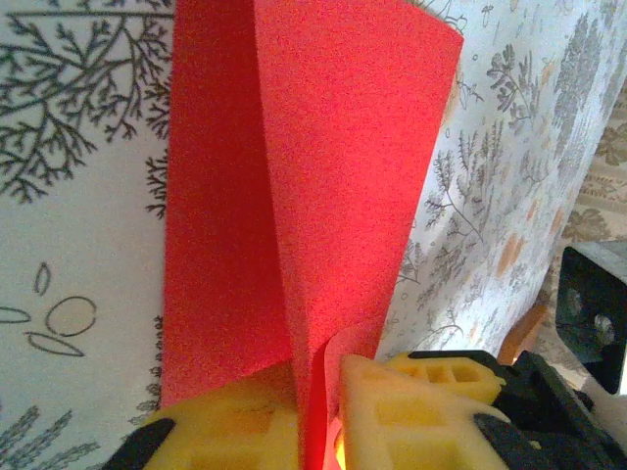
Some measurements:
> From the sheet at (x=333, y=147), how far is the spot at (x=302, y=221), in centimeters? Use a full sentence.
Taking depth into account, the sheet at (x=333, y=147) and the spot at (x=302, y=221) are 2.0 centimeters apart.
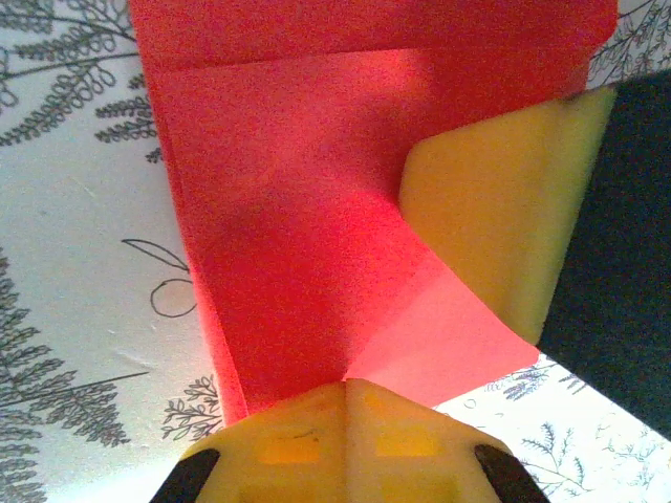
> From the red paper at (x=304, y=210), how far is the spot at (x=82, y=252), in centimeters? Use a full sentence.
Taking depth into account, the red paper at (x=304, y=210) and the spot at (x=82, y=252) are 3.8 centimeters apart.
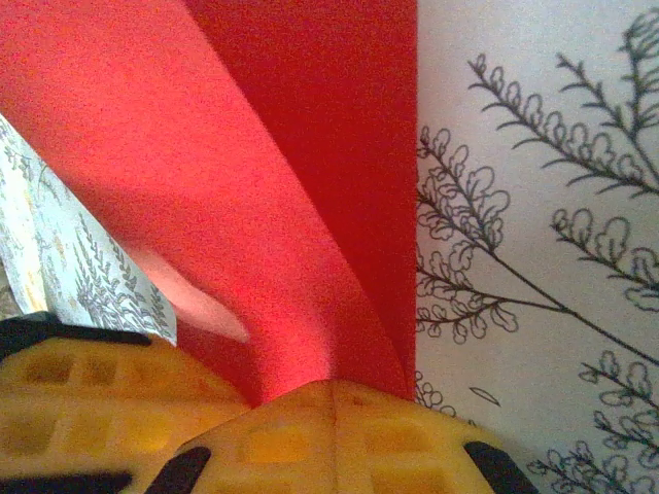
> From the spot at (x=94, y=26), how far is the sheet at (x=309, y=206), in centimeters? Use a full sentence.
Taking depth into account, the spot at (x=94, y=26) and the sheet at (x=309, y=206) are 5.3 centimeters apart.
